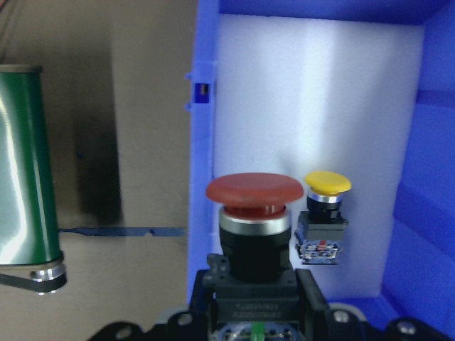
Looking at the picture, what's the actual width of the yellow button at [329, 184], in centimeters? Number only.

3.6

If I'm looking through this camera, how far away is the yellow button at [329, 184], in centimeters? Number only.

27.3

